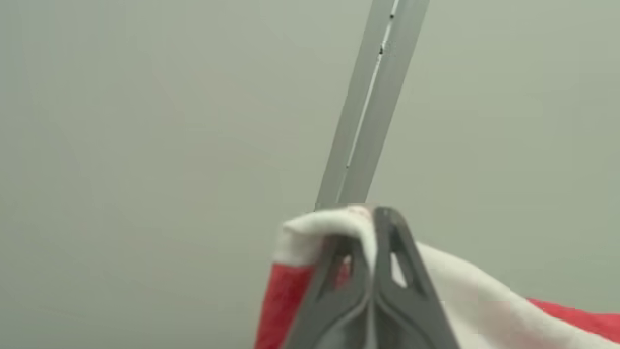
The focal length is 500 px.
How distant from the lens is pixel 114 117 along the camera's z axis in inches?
22.69

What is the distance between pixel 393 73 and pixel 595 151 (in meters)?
0.398

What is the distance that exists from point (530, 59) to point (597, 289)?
512mm

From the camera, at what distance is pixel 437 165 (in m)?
0.745

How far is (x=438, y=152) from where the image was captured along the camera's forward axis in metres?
0.738

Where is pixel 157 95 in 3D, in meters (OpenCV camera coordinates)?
(-0.172, -0.090, 0.583)

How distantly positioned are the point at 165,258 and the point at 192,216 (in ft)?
0.225

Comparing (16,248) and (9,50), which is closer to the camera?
(9,50)

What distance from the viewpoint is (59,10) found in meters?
0.521

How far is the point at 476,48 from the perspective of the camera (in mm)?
689

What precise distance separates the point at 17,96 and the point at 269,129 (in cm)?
27.4

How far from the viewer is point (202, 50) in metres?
0.580

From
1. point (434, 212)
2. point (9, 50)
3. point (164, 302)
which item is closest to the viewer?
point (9, 50)

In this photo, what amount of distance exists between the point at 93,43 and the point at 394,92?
0.371 m

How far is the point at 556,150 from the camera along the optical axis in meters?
0.785

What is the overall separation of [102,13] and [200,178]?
8.41 inches

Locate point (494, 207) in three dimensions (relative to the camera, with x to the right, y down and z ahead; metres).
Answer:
(0.306, 0.053, 0.801)

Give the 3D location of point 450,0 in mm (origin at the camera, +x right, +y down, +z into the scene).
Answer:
(187, -231, 655)

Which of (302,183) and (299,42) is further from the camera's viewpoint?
(302,183)

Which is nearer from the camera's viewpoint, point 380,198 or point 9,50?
point 9,50

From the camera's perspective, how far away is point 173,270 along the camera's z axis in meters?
0.670

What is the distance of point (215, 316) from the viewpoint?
719 millimetres

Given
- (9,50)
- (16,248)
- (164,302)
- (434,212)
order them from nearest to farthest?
(9,50)
(16,248)
(164,302)
(434,212)
